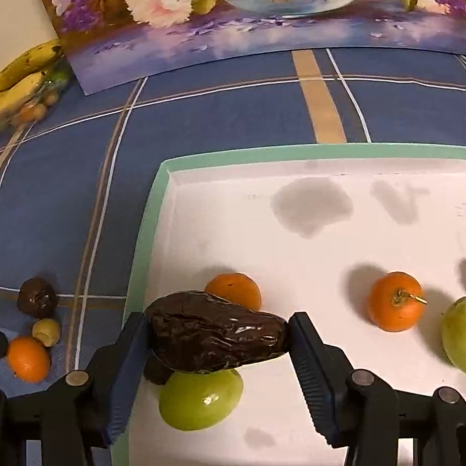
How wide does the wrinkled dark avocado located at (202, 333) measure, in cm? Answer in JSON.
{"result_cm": 3}
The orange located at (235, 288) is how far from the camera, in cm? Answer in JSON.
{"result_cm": 18}
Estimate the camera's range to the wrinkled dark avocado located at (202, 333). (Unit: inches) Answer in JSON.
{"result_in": 4}
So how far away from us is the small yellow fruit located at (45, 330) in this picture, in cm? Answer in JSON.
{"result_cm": 21}
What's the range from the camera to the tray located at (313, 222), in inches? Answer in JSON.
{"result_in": 8}
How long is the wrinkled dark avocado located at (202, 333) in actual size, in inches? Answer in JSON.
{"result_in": 2}
